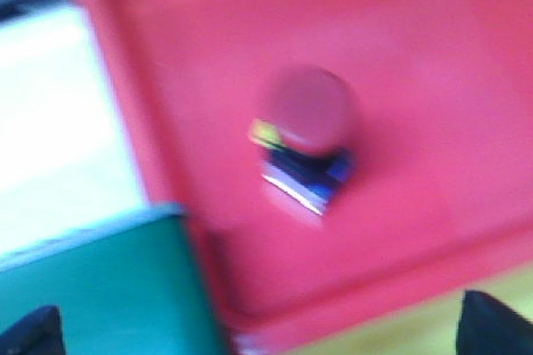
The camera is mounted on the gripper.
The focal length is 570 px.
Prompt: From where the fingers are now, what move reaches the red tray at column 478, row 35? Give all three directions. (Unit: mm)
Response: 123 mm right; 35 mm up; 244 mm forward

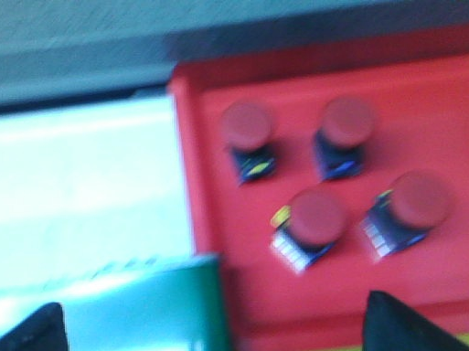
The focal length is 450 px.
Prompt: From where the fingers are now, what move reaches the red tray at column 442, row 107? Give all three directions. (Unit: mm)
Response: 191 mm right; 17 mm up; 294 mm forward

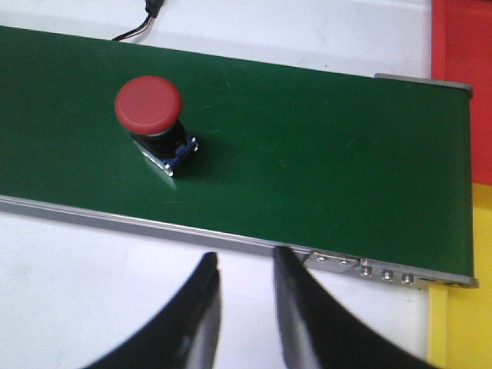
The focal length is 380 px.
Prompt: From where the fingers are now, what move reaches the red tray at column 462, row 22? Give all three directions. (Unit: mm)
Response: 230 mm right; 81 mm up; 346 mm forward

